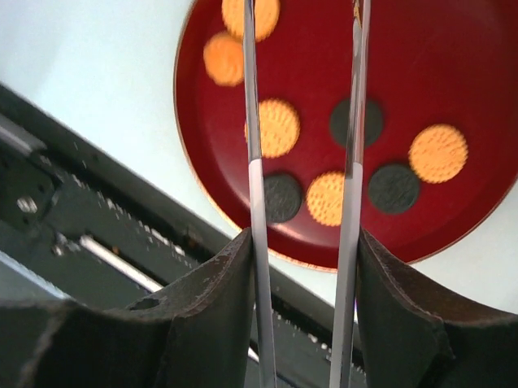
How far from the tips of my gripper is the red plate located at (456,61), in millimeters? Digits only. 228
